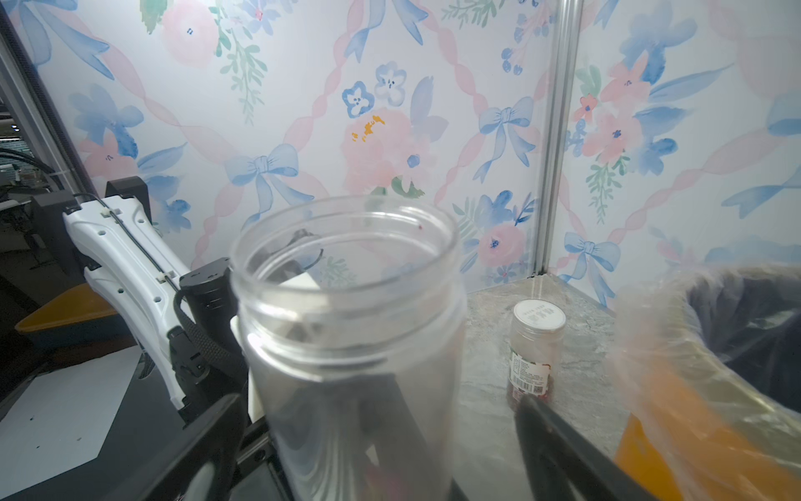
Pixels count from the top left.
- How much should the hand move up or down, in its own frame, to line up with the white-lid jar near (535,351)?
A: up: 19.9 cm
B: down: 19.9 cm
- B: down: 19.9 cm
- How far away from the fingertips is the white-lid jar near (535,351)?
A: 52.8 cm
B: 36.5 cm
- B: 36.5 cm
